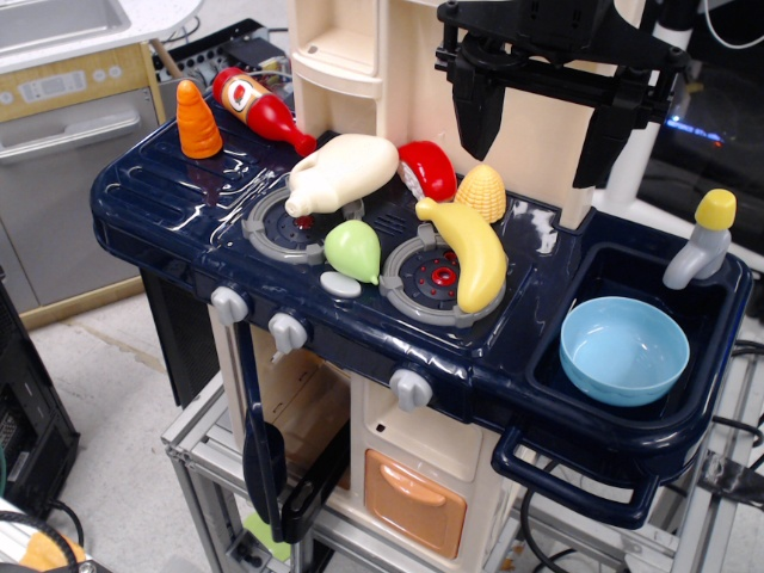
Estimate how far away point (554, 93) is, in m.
0.311
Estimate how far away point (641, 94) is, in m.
0.291
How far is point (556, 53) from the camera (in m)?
0.287
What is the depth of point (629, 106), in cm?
29.0
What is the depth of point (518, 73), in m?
0.311
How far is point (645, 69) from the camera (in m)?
0.283
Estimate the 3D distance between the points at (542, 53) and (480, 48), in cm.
3.1
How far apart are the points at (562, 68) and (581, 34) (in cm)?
3.1
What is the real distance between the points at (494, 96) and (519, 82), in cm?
2.7
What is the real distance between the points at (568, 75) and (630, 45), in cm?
2.8
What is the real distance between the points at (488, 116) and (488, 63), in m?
0.034
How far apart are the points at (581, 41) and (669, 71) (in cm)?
3.6
